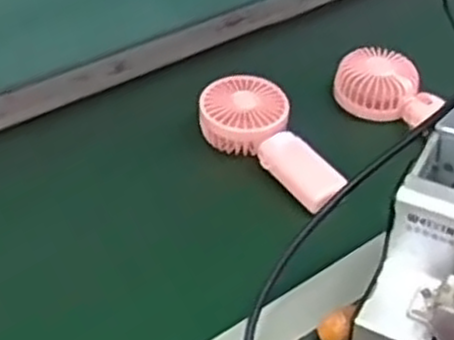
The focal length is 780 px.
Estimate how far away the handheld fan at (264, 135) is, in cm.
76.8
